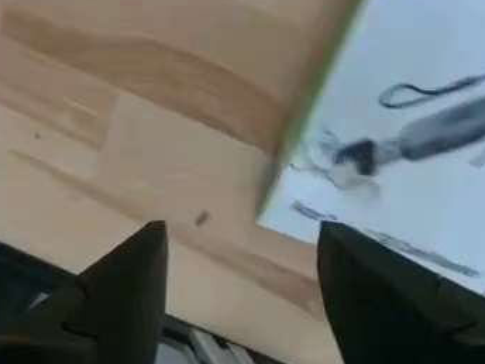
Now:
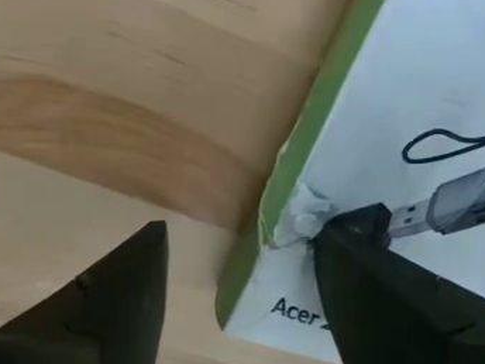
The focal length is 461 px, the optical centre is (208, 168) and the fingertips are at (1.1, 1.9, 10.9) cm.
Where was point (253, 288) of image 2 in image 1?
[280, 193]
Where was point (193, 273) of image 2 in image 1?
[241, 181]
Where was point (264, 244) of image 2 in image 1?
[287, 164]
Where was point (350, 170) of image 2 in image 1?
[346, 112]
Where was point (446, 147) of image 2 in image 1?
[410, 96]
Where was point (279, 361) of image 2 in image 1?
[301, 257]
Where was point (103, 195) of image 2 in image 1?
[186, 123]
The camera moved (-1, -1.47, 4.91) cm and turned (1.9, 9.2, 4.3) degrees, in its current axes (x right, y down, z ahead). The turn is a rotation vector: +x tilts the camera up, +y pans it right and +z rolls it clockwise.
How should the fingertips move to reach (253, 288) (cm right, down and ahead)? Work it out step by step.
Match in image 1: (280, 193)
Lens distortion: small
Without the rotation = (280, 193) rotated by (-1.9, -9.2, -4.3) degrees = (208, 205)
Disparity in y = 205 - 288 = -83 px
Pixels from centre = 205 - 168 = 37 px
Depth = (focal length × move down - pixels from centre × move ahead) / disparity = (461 × (-1.47) - 37 × 4.91) / (-83) = (-677.67 - 181.67) / (-83) = -859.34 / (-83) = 10.4 cm
Right of the camera = (x - centre x) × depth / focal length = (253 - 208) × 10.4 / 461 = 1.0 cm
Down from the camera = (y - centre y) × depth / focal length = (288 - 168) × 10.4 / 461 = 2.7 cm
From the fingertips = (right, down, depth) - fingertips = (1.0, 2.7, 10.4) - (1.1, 1.9, 10.9) = (-0.1, 0.8, -0.5) cm
Is that point where the fingertips would close? yes
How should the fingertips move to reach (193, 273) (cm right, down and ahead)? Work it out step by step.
Match in image 1: (241, 181)
Lens distortion: small
Without the rotation = (241, 181) rotated by (-1.9, -9.2, -4.3) degrees = (168, 197)
Disparity in y = 197 - 273 = -76 px
Pixels from centre = 197 - 168 = 29 px
Depth = (focal length × move down - pixels from centre × move ahead) / disparity = (461 × (-1.47) - 29 × 4.91) / (-76) = (-677.67 - 142.39) / (-76) = -820.06 / (-76) = 10.8 cm
Right of the camera = (x - centre x) × depth / focal length = (193 - 208) × 10.8 / 461 = -0.4 cm
Down from the camera = (y - centre y) × depth / focal length = (273 - 168) × 10.8 / 461 = 2.5 cm
From the fingertips = (right, down, depth) - fingertips = (-0.4, 2.5, 10.8) - (1.1, 1.9, 10.9) = (-1.5, 0.6, -0.1) cm
Is that point where the fingertips would close? yes
